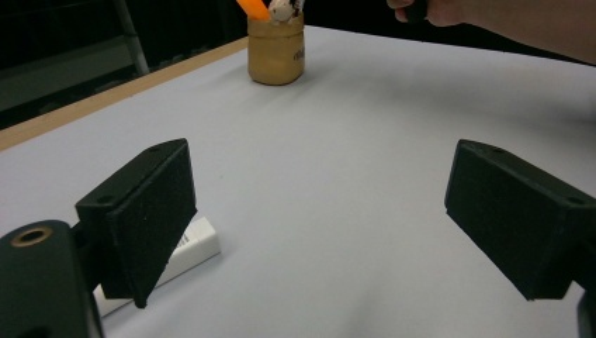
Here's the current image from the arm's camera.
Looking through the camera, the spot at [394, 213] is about 22.4 cm away.
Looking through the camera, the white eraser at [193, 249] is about 18.4 cm away.
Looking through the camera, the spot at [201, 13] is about 244.7 cm away.
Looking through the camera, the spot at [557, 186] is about 6.9 cm away.
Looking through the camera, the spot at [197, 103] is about 37.0 cm away.
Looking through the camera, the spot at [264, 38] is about 36.8 cm away.
